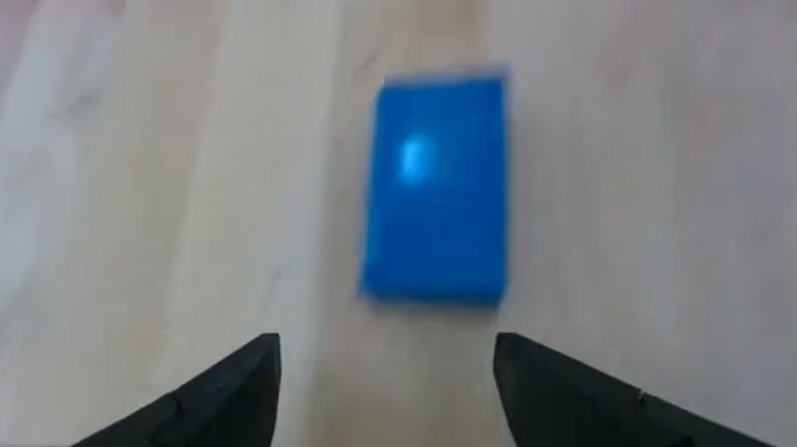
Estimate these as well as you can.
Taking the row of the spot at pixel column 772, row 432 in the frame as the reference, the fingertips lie above it.
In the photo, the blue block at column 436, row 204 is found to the right of the gripper.
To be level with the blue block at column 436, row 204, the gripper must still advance 0.6 in.
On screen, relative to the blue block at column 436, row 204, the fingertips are lower.
